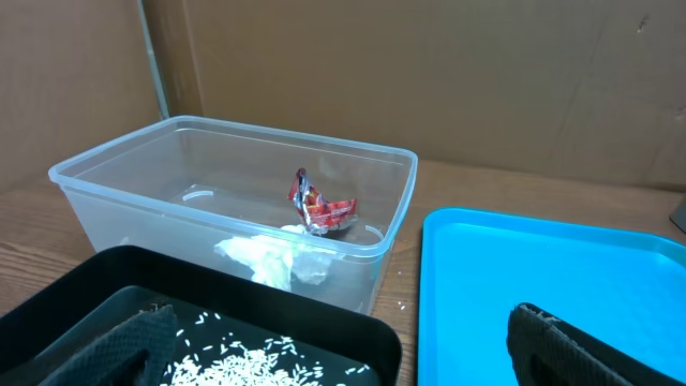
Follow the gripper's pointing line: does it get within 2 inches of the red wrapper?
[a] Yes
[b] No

b

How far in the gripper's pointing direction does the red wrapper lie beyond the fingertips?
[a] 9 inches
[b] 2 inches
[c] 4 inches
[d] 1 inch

a

